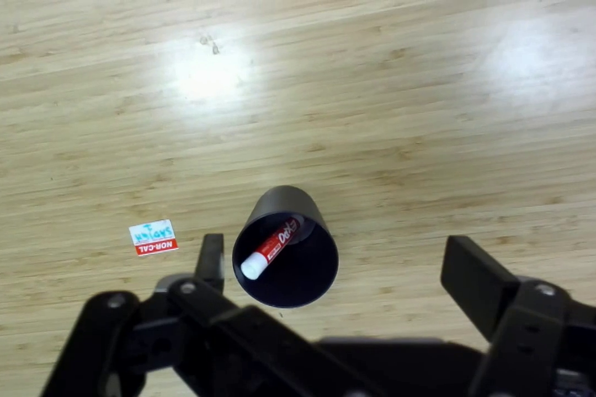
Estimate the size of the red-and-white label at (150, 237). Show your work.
True size ≈ 5.0 cm
Edge pixels: (132, 242), (173, 233)
Size in pixels = √((173 - 132)² + (242 - 233)²) = 42 px
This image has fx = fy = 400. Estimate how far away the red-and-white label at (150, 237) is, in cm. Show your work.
Depth = focal length · true size / size in pixels = 400 · 5.0 / 42 = 47.6 cm
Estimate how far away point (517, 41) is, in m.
0.379
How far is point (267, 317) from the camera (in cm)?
9.5
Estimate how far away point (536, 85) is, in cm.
39.0
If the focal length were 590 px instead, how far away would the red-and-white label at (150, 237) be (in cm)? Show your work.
Depth = focal length · true size / size in pixels = 590 · 5.0 / 42 = 70.2 cm
